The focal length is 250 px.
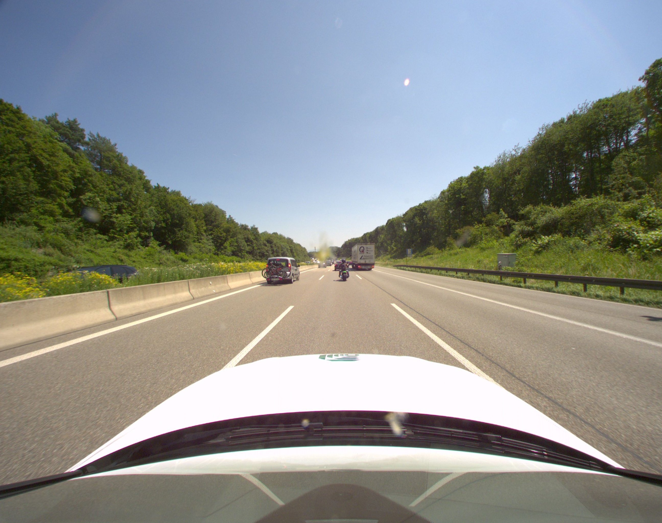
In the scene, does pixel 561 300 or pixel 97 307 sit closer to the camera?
pixel 97 307

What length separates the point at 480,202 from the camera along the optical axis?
242 ft

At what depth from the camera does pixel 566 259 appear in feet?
47.7

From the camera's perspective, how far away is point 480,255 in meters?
24.5

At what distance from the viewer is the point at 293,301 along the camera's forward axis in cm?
925

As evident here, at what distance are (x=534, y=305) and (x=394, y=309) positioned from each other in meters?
4.45

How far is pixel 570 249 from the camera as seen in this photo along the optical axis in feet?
49.8

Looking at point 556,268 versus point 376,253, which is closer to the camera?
point 556,268

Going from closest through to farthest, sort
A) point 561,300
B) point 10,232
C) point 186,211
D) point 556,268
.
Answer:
point 561,300
point 556,268
point 10,232
point 186,211

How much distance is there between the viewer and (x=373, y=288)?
43.0 feet

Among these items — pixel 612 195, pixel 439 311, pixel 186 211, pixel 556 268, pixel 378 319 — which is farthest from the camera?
pixel 186 211

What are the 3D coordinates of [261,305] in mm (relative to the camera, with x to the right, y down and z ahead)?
(-2572, 1547, 8543)

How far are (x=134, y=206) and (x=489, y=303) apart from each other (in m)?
56.3

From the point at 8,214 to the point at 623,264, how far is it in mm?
50139

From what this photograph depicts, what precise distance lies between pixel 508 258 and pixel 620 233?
5609 mm

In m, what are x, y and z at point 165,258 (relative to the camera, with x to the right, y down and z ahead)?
(-31.08, -0.29, 45.33)

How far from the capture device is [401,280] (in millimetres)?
18281

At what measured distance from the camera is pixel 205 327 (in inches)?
231

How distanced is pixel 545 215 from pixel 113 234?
5885 centimetres

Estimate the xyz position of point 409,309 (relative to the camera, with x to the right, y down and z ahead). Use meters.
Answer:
(2.22, 1.47, 7.41)

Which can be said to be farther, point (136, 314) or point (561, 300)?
point (561, 300)

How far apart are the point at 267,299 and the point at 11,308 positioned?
621 cm

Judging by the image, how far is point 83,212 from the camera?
41.0m
